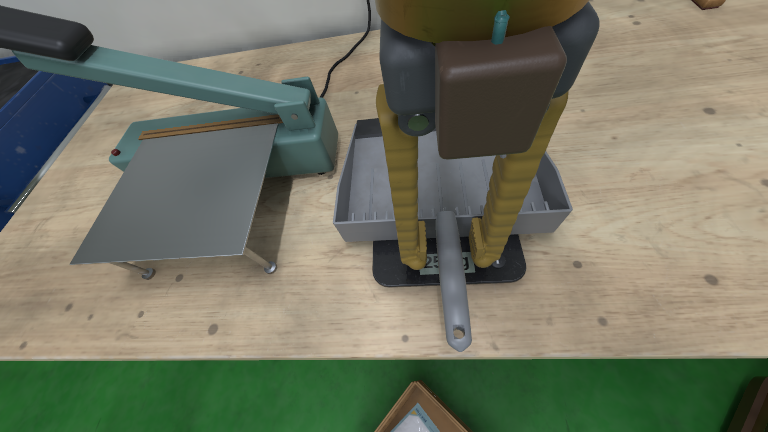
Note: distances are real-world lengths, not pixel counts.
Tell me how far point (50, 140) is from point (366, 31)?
0.733 meters

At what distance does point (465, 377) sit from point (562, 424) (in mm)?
324

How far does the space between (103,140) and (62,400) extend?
141.3 centimetres

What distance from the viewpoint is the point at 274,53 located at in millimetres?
634

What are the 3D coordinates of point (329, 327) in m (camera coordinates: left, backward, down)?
(0.062, -0.318, 0.126)

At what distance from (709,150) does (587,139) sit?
5.35 inches

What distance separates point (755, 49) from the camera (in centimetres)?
42.8

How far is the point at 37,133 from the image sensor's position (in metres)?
0.595

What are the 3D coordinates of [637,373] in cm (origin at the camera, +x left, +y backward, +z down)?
(-87.4, -96.6, 54.3)

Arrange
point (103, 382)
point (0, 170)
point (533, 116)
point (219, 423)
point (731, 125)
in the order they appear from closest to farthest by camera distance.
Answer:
point (533, 116) → point (731, 125) → point (0, 170) → point (219, 423) → point (103, 382)

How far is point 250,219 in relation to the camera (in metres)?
0.306

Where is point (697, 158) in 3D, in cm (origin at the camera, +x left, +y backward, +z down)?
(-39.5, -35.3, -7.2)

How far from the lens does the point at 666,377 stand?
0.950 meters

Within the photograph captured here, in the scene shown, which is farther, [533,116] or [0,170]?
[0,170]

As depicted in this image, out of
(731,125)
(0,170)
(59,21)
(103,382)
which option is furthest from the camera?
(103,382)

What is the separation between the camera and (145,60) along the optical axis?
32.2 centimetres

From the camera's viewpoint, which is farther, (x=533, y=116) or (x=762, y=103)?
(x=762, y=103)

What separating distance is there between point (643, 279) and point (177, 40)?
0.972 meters

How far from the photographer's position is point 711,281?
0.933ft

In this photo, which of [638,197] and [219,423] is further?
[219,423]

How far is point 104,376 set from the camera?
123.6cm

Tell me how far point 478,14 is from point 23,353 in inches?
23.93

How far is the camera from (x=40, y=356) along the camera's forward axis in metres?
0.353
